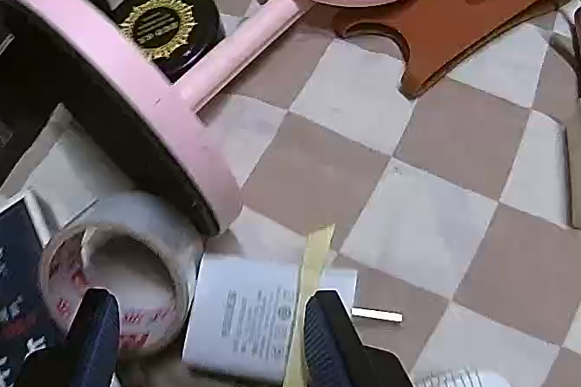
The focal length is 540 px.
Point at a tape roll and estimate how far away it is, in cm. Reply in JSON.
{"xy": [153, 308], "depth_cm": 16.5}
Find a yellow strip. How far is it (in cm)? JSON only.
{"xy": [316, 246], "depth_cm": 16.5}
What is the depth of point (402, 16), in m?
0.182
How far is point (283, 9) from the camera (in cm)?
18.8
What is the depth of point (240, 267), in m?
0.151
